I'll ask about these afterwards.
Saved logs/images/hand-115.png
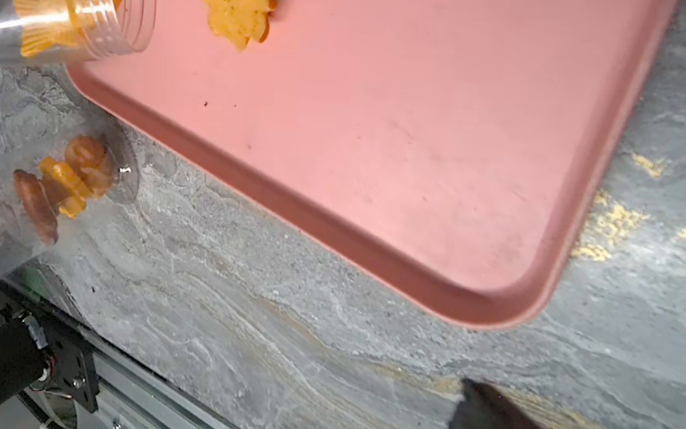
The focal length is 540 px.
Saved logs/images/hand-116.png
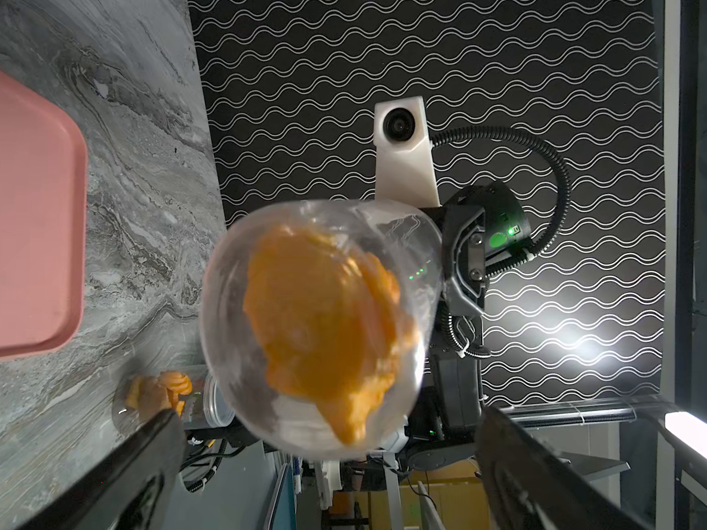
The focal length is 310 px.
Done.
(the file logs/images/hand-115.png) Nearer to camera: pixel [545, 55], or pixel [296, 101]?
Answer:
Pixel [545, 55].
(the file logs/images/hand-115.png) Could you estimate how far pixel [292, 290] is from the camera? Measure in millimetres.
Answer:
301 mm.
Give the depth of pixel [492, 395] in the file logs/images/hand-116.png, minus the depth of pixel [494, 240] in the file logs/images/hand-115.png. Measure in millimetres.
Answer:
529 mm.
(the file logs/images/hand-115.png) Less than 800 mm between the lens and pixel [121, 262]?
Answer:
Yep.
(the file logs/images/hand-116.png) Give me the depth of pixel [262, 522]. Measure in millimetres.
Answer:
708 mm.
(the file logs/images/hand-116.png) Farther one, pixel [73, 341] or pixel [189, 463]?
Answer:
Pixel [189, 463].
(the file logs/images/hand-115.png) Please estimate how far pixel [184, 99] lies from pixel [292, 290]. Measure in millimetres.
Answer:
114 mm.
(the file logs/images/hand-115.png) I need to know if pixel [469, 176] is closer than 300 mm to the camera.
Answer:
Yep.
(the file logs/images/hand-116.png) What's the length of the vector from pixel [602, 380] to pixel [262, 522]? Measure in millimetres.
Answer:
826 mm.
